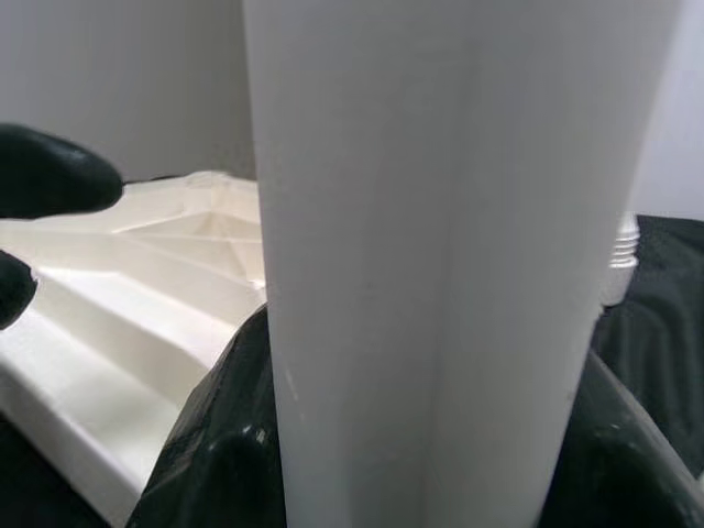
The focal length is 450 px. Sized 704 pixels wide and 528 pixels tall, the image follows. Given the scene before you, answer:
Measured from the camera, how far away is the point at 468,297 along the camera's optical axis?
55 millimetres

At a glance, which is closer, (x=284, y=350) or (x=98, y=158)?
(x=284, y=350)

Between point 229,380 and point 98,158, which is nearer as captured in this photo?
point 229,380

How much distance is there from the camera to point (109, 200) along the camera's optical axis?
136 mm

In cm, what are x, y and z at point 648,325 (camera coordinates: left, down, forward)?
(-18.8, 4.2, 27.8)

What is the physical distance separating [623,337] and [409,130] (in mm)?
276

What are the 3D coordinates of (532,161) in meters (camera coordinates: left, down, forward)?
(-0.020, -0.011, 0.049)

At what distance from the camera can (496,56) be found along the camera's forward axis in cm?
4.5

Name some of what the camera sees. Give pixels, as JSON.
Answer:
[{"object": "leg", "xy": [463, 254]}]

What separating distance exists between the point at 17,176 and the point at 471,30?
5.40 inches

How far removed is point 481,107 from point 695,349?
282mm

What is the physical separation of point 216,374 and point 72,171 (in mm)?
98

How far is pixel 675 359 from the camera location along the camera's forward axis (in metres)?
0.24

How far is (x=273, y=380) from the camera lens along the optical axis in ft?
0.20

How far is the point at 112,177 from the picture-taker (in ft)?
0.45

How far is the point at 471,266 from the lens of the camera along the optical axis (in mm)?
53

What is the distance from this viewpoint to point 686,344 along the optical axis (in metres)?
0.26
